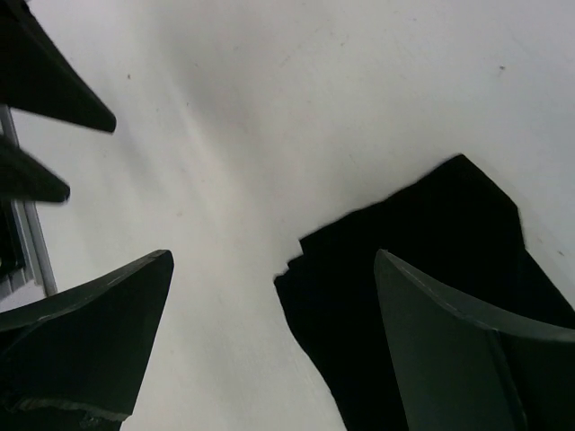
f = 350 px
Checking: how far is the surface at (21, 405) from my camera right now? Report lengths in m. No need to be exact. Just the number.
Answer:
0.07
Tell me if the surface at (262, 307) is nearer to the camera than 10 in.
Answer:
no
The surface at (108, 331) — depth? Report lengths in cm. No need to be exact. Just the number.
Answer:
10
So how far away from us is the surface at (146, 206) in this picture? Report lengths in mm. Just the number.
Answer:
401
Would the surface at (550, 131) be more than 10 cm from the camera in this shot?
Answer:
yes
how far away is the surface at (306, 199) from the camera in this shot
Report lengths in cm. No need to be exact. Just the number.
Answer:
33
